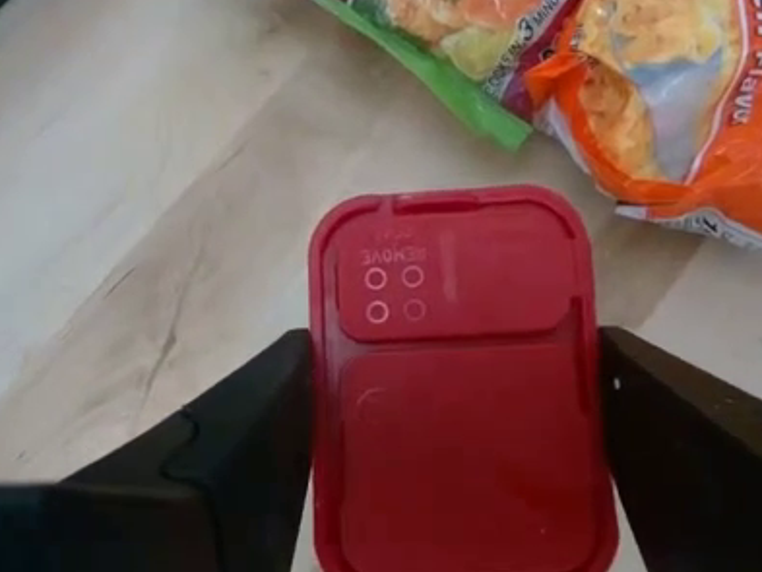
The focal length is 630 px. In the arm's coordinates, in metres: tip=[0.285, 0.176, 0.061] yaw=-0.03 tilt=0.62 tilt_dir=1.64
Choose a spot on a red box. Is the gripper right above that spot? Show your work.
Red box: at (458, 386)
Where the gripper would land: (463, 357)
Error right in the image ≈ -0.001 m
Error up in the image ≈ -0.006 m
Image right, in the arm's axes = (cos(yaw), sin(yaw)) = (cos(-0.03), sin(-0.03)) = (1.000, -0.030)
Image up, in the arm's axes = (-sin(yaw), cos(yaw)) = (0.030, 1.000)
Move = error right × image right + error up × image up = -0.001 × (1.000, -0.030) + (-0.006) × (0.030, 1.000) = (-0.001, -0.006) m
Target = tip + move = (0.285, 0.176) + (-0.001, -0.006) = (0.284, 0.170) m
Distance to move = √((-0.001)² + (-0.006)²) = 0.006 m
Lined up (within 0.02 m)? 0.006 < 0.02, so yes
